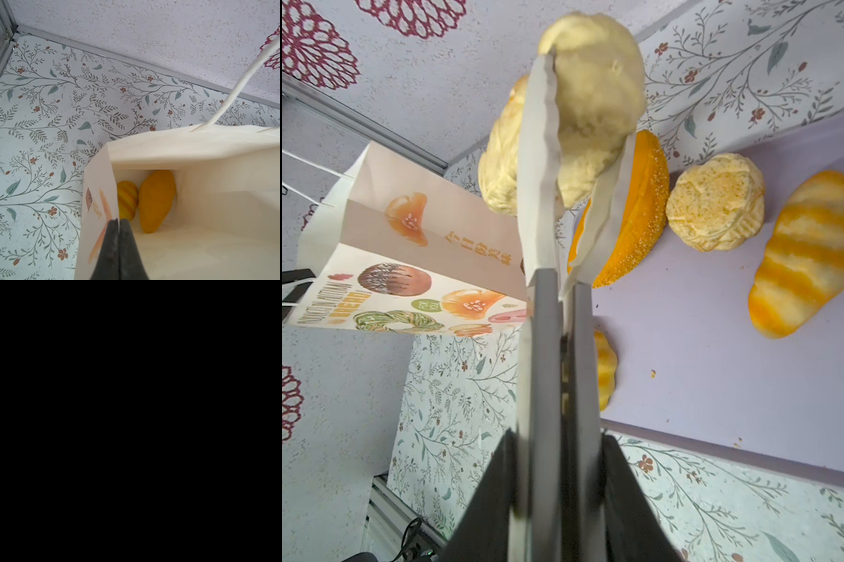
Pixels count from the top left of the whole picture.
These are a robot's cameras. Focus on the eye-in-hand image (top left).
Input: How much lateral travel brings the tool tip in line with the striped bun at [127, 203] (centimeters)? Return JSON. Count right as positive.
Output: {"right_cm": 1.9}
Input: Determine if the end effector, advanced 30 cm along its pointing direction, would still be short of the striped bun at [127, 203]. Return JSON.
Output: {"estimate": false}
